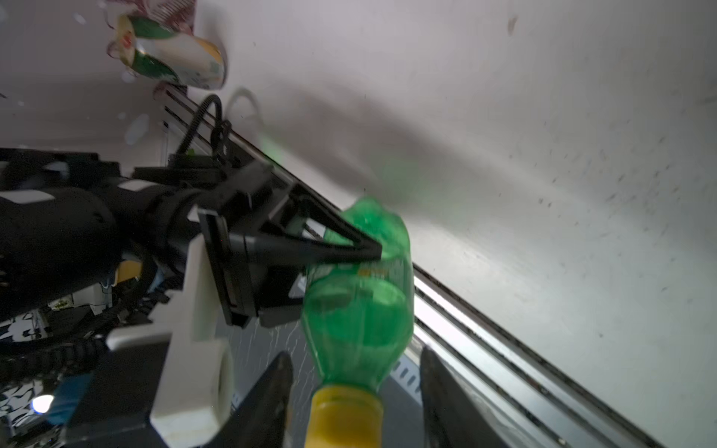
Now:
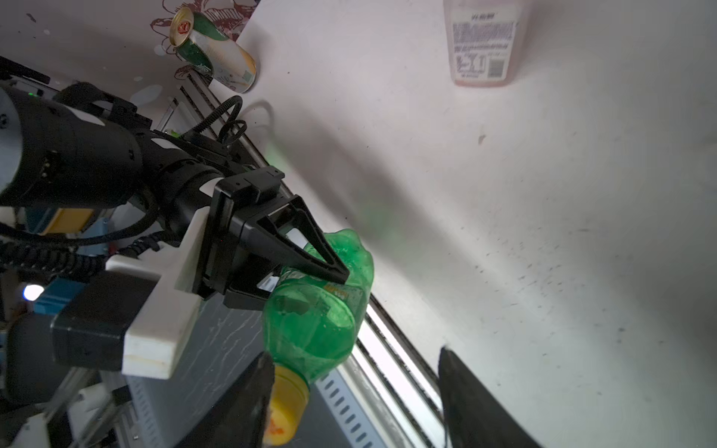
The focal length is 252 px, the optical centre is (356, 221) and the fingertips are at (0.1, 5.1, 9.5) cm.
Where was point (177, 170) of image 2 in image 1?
[158, 208]
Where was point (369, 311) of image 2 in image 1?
[417, 283]
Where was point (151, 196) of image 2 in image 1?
[139, 249]
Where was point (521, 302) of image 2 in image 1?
[615, 229]
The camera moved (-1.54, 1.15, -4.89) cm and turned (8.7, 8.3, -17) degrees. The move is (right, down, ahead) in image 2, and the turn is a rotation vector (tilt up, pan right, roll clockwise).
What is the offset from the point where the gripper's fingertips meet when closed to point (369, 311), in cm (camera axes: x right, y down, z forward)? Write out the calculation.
In image 1: (417, 283)
Lens distortion: small, but non-square pixels can throw off triangulation
Depth by eye: about 32.3 cm
Right of the camera: about 1.6 cm
Down from the camera: about 10.8 cm
Offset = (right, down, depth) - fingertips = (1.6, 10.8, 32.3) - (0.1, 5.1, 9.5) = (1.5, 5.7, 22.8) cm
Between the fingers? no
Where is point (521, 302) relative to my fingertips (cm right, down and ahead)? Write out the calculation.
In image 1: (615, 229)
Lens distortion: small, but non-square pixels can throw off triangulation
Depth by eye: about 25.8 cm
Right of the camera: about 16.9 cm
Down from the camera: about 7.8 cm
Offset = (right, down, depth) - fingertips = (16.9, 7.8, 25.8) - (0.1, 5.1, 9.5) = (16.8, 2.7, 16.3) cm
Between the fingers? no
